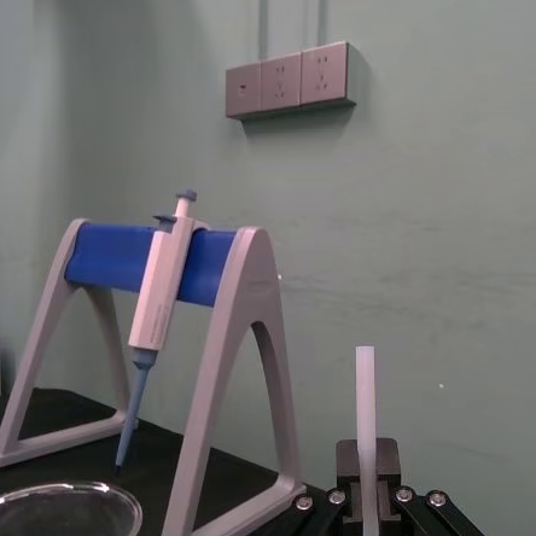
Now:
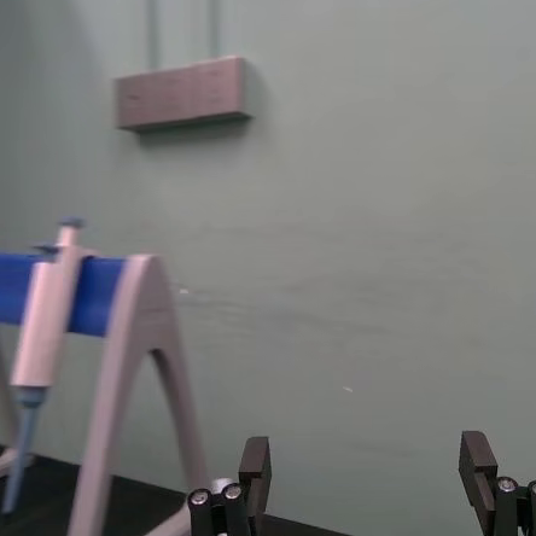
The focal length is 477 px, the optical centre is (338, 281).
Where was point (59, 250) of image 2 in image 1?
[176, 221]
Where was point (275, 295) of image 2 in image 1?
[371, 283]
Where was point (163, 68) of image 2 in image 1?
[271, 57]
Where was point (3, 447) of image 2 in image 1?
[115, 409]
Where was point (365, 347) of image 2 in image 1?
[463, 342]
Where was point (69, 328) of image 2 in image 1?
[180, 297]
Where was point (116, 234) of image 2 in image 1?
[221, 219]
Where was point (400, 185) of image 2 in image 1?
[510, 171]
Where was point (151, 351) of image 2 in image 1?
[253, 325]
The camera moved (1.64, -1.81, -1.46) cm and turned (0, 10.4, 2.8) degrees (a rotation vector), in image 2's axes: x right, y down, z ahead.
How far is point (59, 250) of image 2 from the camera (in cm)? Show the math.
In image 1: (176, 221)
Lens distortion: small
With the camera's turn undone = (176, 221) rotated by (0, -10.4, -2.8) degrees = (69, 227)
Parallax in y = 227 − 250 = -23 px
Pixels from centre = 227 − 281 = -54 px
Depth = (focal length × move down − pixels from centre × move ahead) ÷ parallax = (477 × (-1.81) − (-54) × (-1.46)) ÷ (-23) = (-863.37 − 78.84) ÷ (-23) = -942.21 ÷ (-23) = 41.0 cm
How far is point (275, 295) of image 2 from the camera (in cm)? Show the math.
In image 1: (371, 283)
Lens distortion: small
With the camera's turn undone = (371, 283) rotated by (0, -10.4, -2.8) degrees = (284, 284)
Parallax in y = 284 − 295 = -11 px
Pixels from centre = 284 − 281 = 3 px
Depth = (focal length × move down − pixels from centre × move ahead) ÷ parallax = (477 × (-1.81) − 3 × (-1.46)) ÷ (-11) = (-863.37 − (-4.38)) ÷ (-11) = -858.99 ÷ (-11) = 78.1 cm
